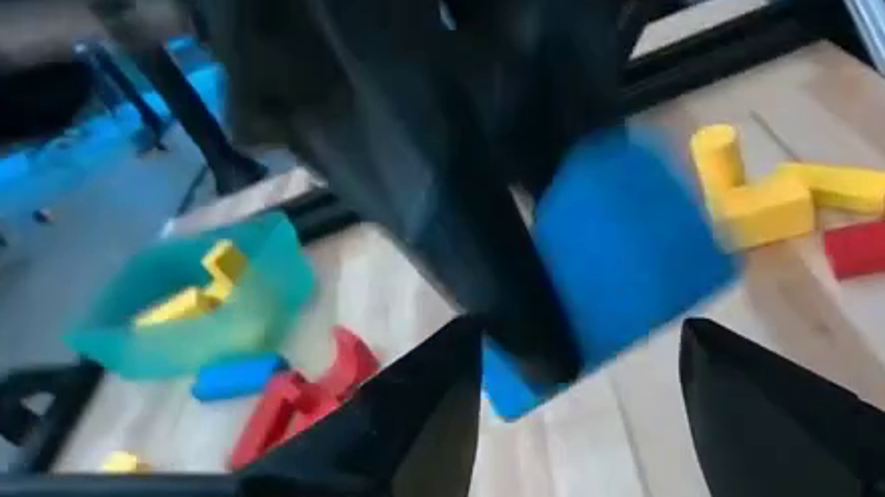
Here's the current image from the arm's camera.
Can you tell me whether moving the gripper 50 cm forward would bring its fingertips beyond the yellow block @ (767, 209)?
Yes
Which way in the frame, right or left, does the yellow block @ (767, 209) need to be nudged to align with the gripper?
left
